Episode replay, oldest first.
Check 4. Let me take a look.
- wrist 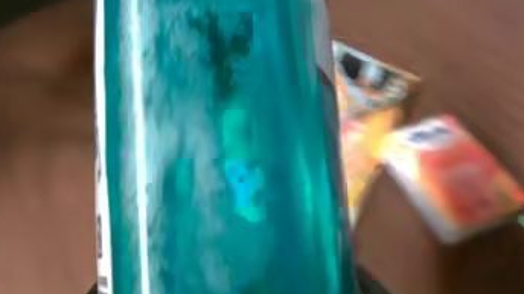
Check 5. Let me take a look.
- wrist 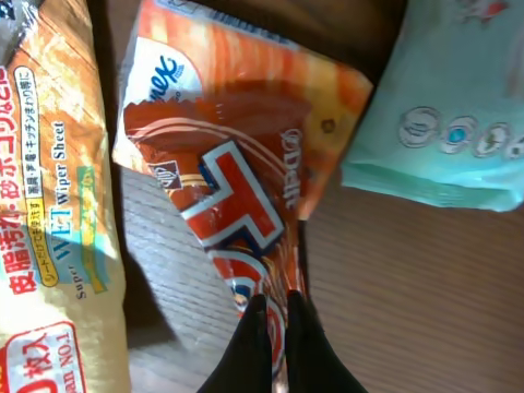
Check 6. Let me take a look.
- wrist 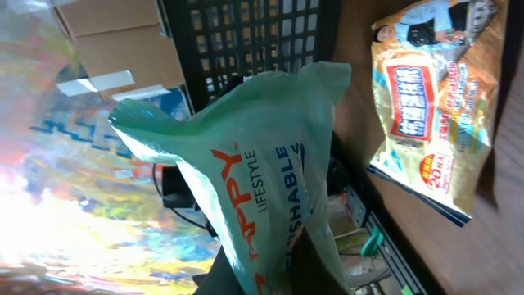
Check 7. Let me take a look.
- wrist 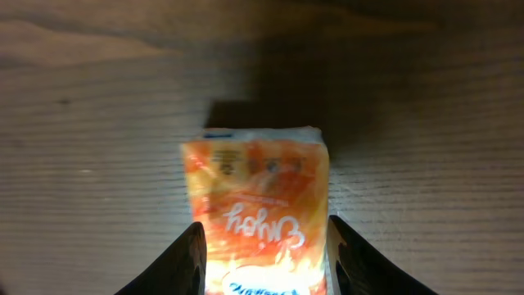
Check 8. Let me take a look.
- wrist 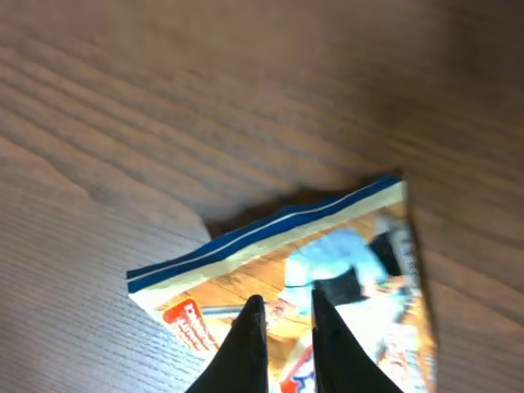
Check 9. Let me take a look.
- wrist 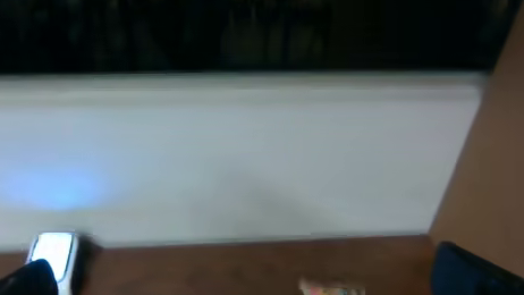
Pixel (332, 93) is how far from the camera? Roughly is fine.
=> roughly 64cm
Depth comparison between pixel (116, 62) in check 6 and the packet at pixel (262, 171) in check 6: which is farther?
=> pixel (116, 62) in check 6
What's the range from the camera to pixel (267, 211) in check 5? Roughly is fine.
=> roughly 11cm
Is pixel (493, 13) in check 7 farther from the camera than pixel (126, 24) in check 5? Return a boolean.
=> false
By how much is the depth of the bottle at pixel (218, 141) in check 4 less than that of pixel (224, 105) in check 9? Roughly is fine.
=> 55cm
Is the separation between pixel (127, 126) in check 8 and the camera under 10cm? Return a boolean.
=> false
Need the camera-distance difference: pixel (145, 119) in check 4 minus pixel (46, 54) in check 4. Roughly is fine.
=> roughly -35cm
